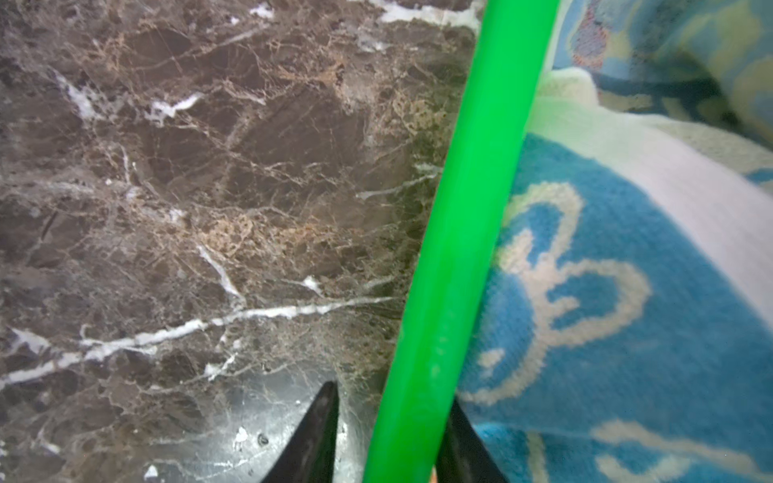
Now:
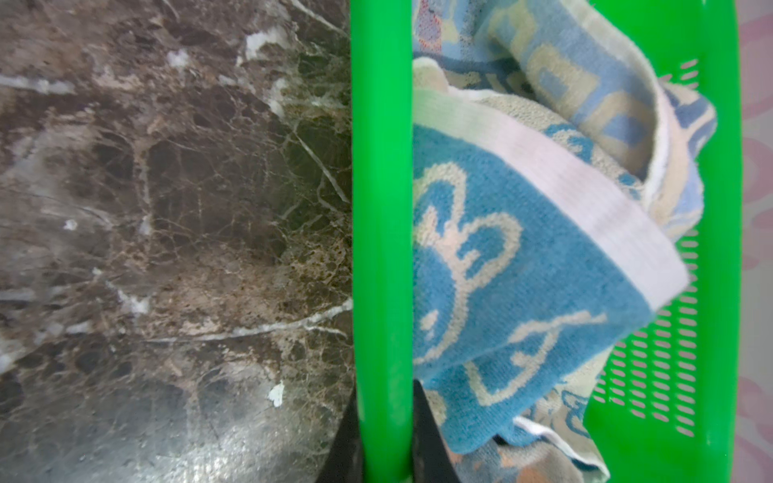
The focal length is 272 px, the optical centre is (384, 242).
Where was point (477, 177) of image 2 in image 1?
moved
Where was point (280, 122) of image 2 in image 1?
hidden
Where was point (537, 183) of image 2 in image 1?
moved
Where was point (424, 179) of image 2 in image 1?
moved
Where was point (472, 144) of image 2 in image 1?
moved
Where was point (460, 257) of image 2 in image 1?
moved
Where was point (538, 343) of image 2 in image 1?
moved
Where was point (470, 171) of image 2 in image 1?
moved
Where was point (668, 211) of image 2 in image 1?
out of view
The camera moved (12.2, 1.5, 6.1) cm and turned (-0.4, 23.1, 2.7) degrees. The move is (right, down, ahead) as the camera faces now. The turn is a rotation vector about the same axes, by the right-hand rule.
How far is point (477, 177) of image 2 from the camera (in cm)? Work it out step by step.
In image 1: it moved, so can't triangulate
Estimated depth ≈ 7.9 cm
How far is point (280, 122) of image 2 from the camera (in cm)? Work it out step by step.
In image 1: hidden, so can't triangulate
Estimated depth ≈ 14.5 cm
